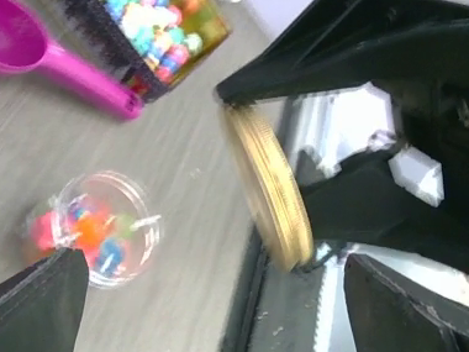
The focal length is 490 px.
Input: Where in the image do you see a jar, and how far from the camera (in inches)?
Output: (94, 231), 13.8 inches
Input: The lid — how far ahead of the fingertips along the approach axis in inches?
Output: Still 1.6 inches.
